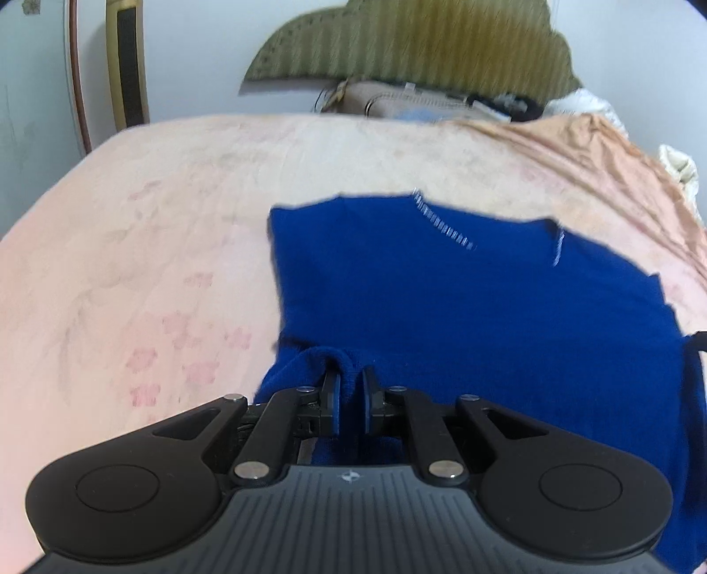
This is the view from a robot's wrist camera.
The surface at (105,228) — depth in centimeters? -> about 28 cm
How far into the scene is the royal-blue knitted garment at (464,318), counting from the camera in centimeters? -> about 23 cm
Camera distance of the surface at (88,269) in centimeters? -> about 23 cm
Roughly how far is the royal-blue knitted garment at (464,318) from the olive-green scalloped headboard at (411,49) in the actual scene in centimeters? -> about 143 cm
